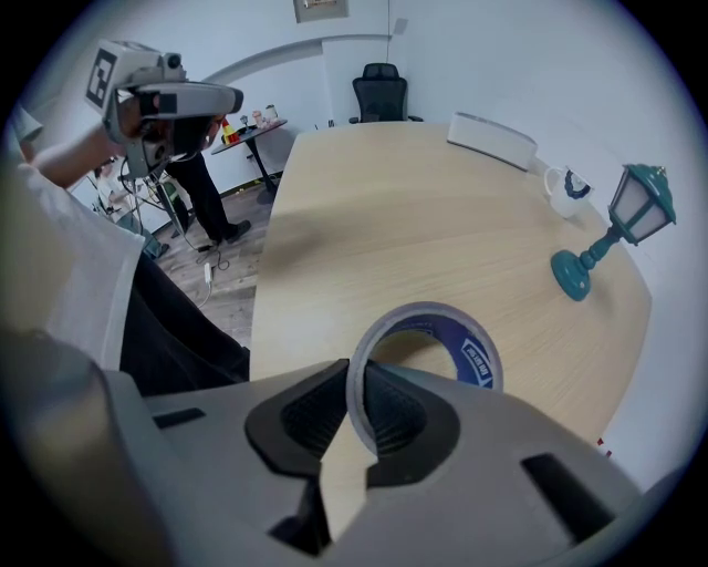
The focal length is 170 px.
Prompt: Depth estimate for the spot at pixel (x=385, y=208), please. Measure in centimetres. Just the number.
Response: 22

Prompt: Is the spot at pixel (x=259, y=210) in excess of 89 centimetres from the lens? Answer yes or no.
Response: yes

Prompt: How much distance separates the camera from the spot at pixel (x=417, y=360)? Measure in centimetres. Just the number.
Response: 12

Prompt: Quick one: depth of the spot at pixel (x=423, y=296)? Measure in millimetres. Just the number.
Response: 152

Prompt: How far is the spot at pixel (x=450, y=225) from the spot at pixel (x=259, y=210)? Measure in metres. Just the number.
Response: 1.94

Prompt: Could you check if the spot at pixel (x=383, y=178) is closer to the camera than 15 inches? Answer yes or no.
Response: yes

